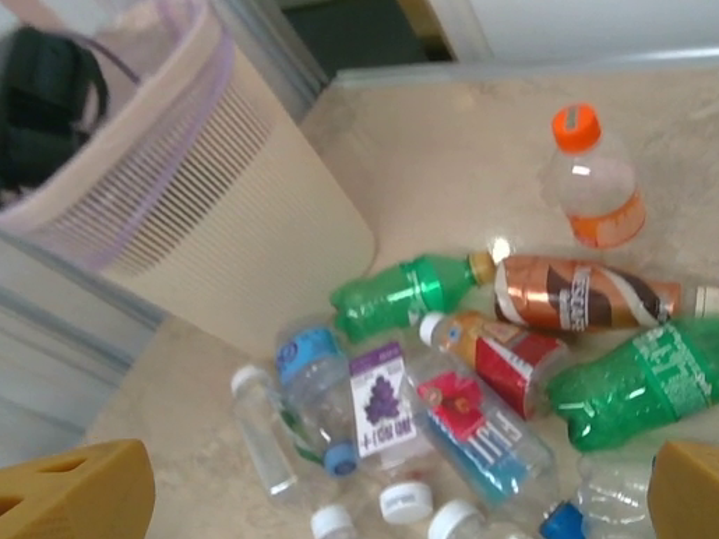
To get the green plastic bottle at (680,367) sliding toward the white cap at (406,501), which side of it do I hit, left or right, camera view? Right.
Which of the orange-capped bottle at (592,183) or the green plastic bottle at (680,367) would a wiper moving downward from the image's top border reach sooner? The orange-capped bottle.
From the camera's angle, does the orange-capped bottle at (592,183) head right if it's pushed away from the white cap at (406,501)? Yes.
Seen from the wrist camera, if the gripper carried a box over to the orange-capped bottle at (592,183), which way would the gripper move, left or right? Right.
To have a horizontal scan of the image reach the blue-labelled bottle at (485,439) only after the green plastic bottle at (680,367), should it begin at the left or right edge? Right.
